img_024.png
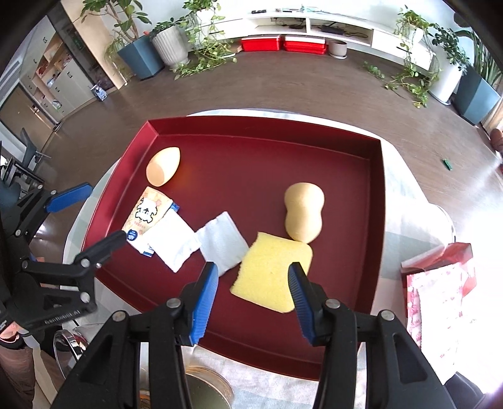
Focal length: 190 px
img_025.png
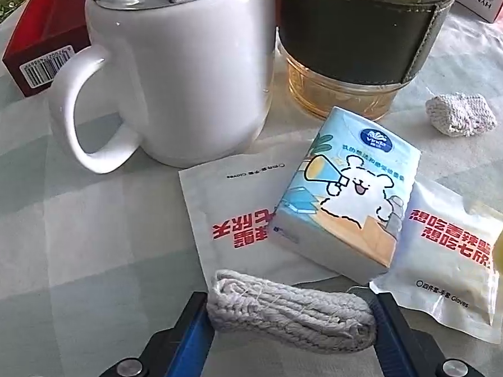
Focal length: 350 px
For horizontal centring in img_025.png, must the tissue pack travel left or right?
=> Left.
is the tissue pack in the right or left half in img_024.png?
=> Left.
